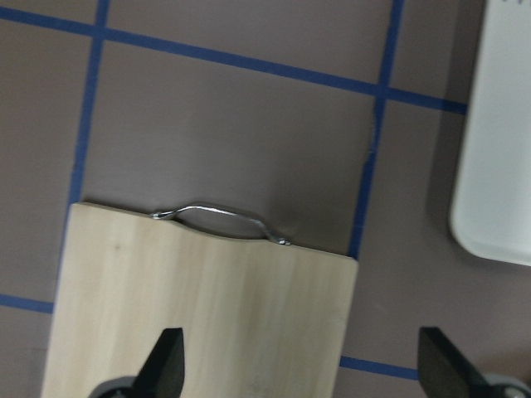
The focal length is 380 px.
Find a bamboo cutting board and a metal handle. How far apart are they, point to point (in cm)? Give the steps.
Bamboo cutting board: pixel (260, 307), depth ~ 32.2 cm
Metal handle: pixel (270, 234), depth ~ 32.8 cm
Offset in the image plane ~ 6.1 cm
Depth offset = 32.8 - 32.2 = 0.6 cm
Straight-line distance = sqrt(offset in the image plane**2 + depth offset**2) = sqrt(6.1**2 + 0.6**2) = 6.1 cm
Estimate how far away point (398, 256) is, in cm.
33.7
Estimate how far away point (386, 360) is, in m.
0.342
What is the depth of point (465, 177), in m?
0.331
